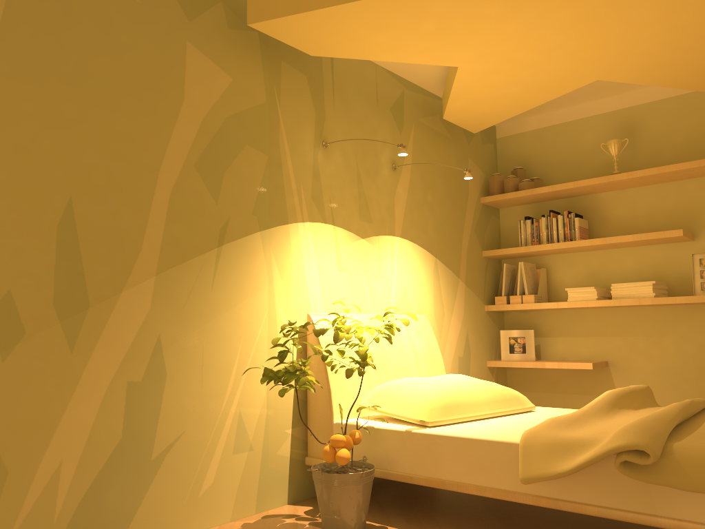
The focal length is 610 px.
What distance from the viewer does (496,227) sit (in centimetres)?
470

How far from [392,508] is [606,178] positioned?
251cm

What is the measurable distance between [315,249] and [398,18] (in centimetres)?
117

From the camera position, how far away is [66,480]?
82.4 inches

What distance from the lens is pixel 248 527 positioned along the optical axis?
252cm

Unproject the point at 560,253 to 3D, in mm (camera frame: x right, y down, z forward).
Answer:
(1489, -81, 4365)

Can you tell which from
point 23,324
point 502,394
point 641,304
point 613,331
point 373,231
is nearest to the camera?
point 23,324

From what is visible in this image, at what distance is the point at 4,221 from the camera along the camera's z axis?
2014mm

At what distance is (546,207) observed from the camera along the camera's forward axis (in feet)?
14.8

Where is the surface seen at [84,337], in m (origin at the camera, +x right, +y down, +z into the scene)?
(-0.96, 0.26, 2.18)

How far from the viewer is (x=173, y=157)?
2.53 m

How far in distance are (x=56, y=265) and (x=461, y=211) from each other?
2.86 metres

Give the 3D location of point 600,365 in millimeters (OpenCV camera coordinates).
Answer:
(1640, 667, 4035)

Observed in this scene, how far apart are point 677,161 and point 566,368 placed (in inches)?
61.8

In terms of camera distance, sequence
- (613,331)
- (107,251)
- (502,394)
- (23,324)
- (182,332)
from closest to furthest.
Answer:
(23,324) < (107,251) < (182,332) < (502,394) < (613,331)

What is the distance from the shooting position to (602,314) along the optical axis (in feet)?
13.8

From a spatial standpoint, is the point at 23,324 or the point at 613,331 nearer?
the point at 23,324

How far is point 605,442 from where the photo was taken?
1967 mm

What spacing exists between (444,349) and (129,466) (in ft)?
7.36

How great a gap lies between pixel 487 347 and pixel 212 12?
290 centimetres

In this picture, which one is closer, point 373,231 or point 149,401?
point 149,401

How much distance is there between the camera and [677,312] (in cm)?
390
